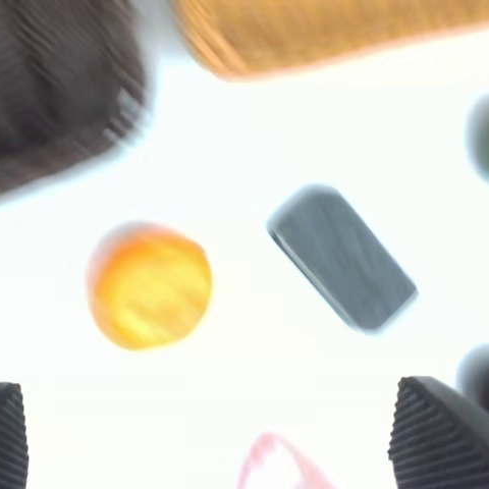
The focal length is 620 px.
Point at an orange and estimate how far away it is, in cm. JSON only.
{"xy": [150, 286], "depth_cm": 33.2}
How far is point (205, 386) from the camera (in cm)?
38.6
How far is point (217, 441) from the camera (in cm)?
39.1
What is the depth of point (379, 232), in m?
0.419
